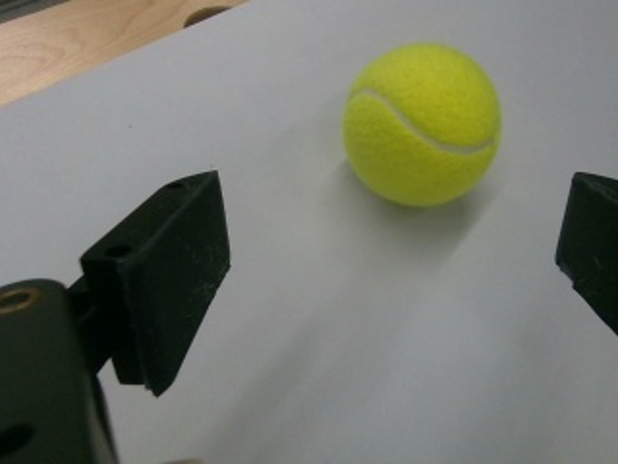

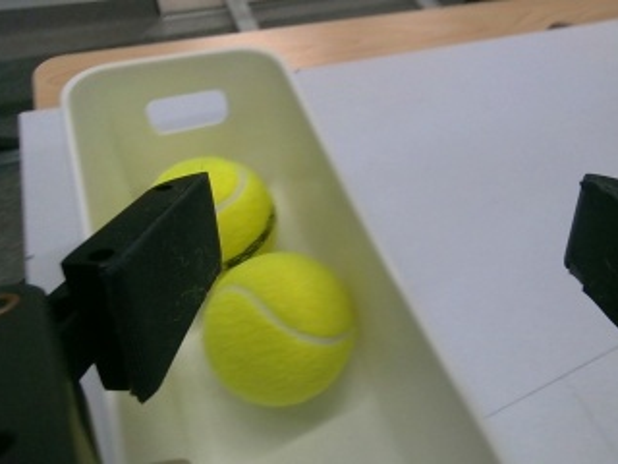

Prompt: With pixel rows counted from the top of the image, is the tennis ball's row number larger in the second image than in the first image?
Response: yes

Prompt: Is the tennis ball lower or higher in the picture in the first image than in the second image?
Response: higher

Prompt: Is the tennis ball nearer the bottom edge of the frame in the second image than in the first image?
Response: yes

